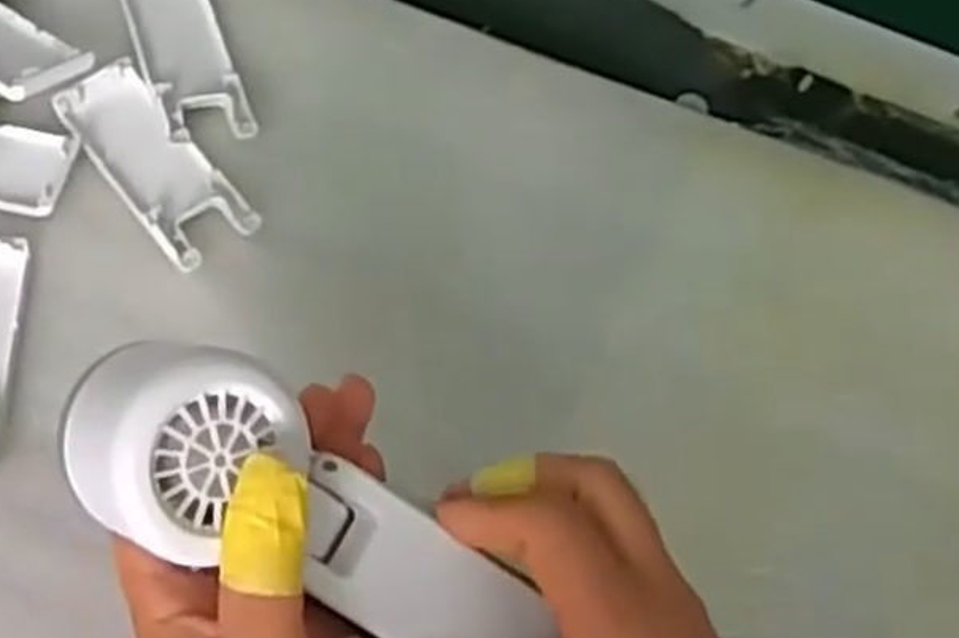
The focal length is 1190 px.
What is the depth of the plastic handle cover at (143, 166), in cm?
50.4
